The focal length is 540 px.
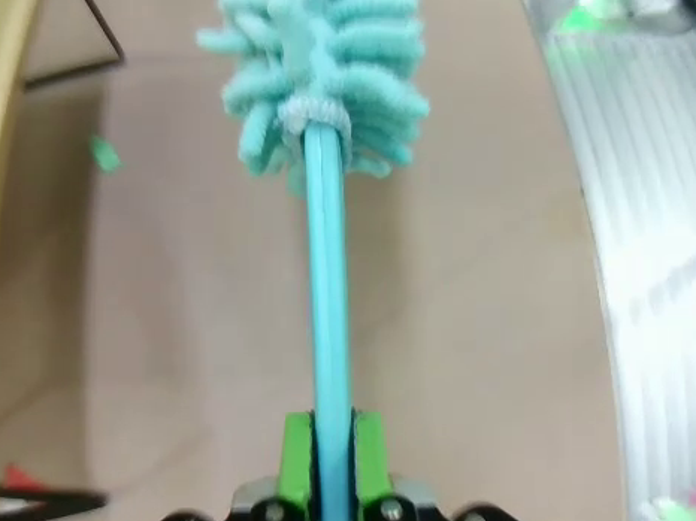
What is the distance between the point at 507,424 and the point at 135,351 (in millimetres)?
285

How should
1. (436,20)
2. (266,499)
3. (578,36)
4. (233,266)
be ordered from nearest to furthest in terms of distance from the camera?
(266,499) → (233,266) → (436,20) → (578,36)

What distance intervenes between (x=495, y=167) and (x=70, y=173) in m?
0.368

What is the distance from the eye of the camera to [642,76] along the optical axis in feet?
2.059

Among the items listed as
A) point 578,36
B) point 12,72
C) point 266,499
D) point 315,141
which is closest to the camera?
point 266,499

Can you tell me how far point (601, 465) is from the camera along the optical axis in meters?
0.358

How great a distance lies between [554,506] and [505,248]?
7.85 inches

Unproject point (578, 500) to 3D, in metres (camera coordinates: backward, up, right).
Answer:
(-0.351, -0.175, 0.174)

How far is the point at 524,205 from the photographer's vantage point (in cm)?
42.0

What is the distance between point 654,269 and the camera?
21.63 inches

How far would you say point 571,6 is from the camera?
2.143 feet

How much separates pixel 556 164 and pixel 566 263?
0.283 ft

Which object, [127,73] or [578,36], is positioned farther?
[578,36]

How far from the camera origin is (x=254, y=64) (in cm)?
14.3

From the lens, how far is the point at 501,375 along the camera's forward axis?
1.249 ft

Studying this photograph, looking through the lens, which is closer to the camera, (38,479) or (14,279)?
(38,479)

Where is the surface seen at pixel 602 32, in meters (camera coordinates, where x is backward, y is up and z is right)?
(-0.646, 0.316, 0.351)

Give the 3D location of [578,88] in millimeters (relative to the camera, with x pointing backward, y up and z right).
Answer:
(-621, 218, 291)

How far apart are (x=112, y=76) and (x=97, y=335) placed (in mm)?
251

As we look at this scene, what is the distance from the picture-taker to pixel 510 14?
481 mm

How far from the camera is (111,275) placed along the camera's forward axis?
0.411 meters

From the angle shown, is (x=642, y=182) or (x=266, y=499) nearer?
(x=266, y=499)

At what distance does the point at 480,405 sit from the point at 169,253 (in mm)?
264
